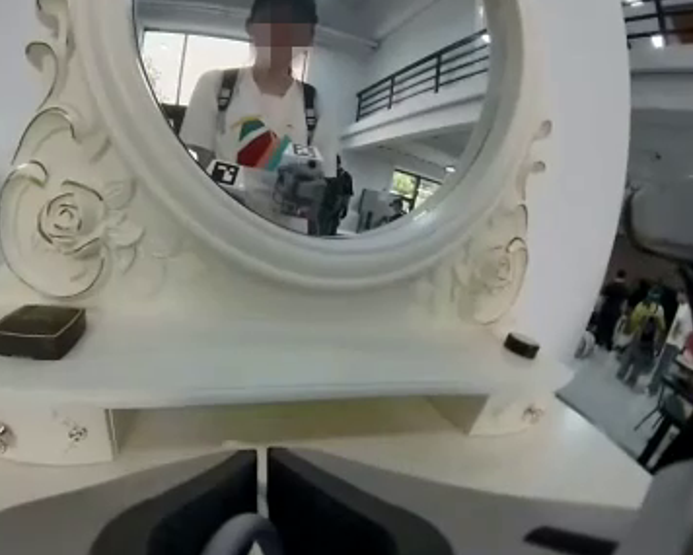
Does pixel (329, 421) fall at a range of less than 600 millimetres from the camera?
Yes
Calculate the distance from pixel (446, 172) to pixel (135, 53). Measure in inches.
Looks like 14 inches.
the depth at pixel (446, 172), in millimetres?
The camera is 381 millimetres from pixel (446, 172).
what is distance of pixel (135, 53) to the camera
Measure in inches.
About 7 inches from the camera.
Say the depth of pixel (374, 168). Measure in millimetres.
Pixel (374, 168) sits about 343 millimetres away.
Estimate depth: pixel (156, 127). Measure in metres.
Around 0.20 metres.
